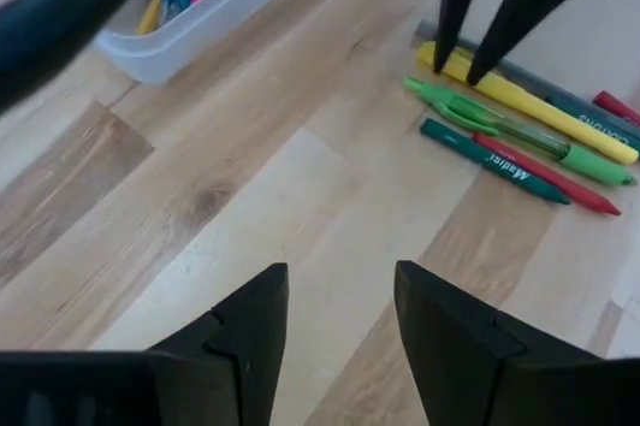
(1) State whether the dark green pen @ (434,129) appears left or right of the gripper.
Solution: Right
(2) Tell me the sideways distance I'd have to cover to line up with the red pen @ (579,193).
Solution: Right 13.6 centimetres
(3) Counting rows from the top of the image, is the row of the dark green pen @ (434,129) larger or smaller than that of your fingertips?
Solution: Smaller
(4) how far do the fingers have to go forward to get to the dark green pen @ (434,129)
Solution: Approx. 11.4 centimetres
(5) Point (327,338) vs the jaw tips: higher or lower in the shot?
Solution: Lower
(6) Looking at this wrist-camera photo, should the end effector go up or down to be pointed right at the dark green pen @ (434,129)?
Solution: Up
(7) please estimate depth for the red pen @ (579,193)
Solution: Approx. 20.9 centimetres
